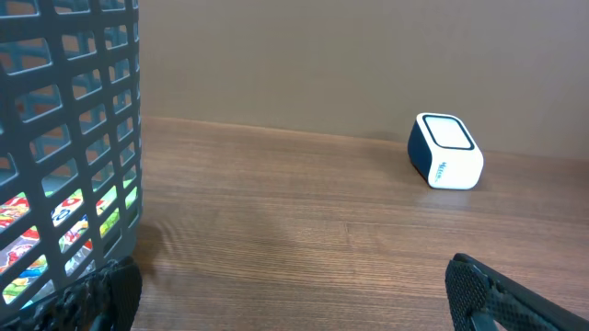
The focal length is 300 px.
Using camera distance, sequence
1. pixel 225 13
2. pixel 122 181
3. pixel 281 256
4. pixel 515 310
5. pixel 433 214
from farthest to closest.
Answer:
pixel 225 13 > pixel 433 214 > pixel 281 256 > pixel 122 181 > pixel 515 310

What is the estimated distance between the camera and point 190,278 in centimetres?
28.9

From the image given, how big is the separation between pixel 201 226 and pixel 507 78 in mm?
608

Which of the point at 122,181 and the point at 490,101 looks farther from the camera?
the point at 490,101

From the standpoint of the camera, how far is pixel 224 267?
0.306 meters

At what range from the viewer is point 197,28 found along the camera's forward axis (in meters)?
0.530

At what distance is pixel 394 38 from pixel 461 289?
538 millimetres

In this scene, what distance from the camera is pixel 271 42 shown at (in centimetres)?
54.1

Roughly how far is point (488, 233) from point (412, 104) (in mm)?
293

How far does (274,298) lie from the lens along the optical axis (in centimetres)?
28.0

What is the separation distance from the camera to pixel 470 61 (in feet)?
1.807

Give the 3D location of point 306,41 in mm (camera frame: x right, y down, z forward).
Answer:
(20, -225, 539)

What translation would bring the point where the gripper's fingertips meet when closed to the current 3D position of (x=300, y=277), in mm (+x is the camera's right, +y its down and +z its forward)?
(6, 80, 209)

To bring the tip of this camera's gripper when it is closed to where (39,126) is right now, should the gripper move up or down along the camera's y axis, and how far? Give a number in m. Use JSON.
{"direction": "up", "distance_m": 0.054}

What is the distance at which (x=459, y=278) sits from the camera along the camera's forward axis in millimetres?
86

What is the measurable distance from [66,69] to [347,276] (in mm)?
288

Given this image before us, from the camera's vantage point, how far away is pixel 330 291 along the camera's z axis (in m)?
0.293

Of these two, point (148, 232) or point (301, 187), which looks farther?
point (301, 187)

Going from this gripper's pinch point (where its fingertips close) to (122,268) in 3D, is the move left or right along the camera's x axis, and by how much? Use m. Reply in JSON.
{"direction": "left", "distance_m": 0.048}

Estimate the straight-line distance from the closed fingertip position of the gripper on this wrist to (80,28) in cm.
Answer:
17.7

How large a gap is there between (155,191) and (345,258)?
0.261 meters

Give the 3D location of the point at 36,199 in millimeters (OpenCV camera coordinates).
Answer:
(-135, 18, 154)

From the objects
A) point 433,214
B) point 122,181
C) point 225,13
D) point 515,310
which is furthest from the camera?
point 225,13

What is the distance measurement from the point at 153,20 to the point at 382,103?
452 millimetres

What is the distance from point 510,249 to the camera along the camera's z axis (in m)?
0.375

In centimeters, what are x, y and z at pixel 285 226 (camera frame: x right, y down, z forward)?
(-1.2, 7.5, 36.9)

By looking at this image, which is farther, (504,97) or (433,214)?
(504,97)
